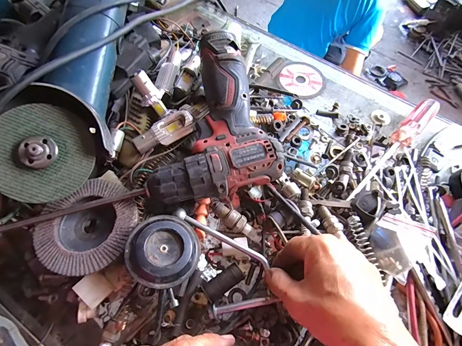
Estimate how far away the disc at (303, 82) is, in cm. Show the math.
Endpoints: (281, 68), (322, 90)
Physical size ≈ 7.3 cm
Size in the image = √((322 − 281)² + (90 − 68)²) = 47 px
Focal length ≈ 260 px
Distance = focal length × physical size / size in the image = 260 × 7.3 / 47 = 40.4 cm
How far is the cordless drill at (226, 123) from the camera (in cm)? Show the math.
Endpoints: (214, 31), (214, 198)
Physical size ≈ 19.9 cm
Size in the image = 198 − 31 = 167 px
Distance = focal length × physical size / size in the image = 260 × 19.9 / 167 = 31.0 cm
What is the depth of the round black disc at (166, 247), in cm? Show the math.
Endpoints: (124, 253), (200, 253)
Physical size ≈ 7.3 cm
Size in the image = 200 − 124 = 76 px
Distance = focal length × physical size / size in the image = 260 × 7.3 / 76 = 25.0 cm
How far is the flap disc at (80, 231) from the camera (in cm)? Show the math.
Endpoints: (38, 259), (134, 201)
Physical size ≈ 11.3 cm
Size in the image = √((134 − 38)² + (259 − 201)²) = 112 px
Distance = focal length × physical size / size in the image = 260 × 11.3 / 112 = 26.2 cm
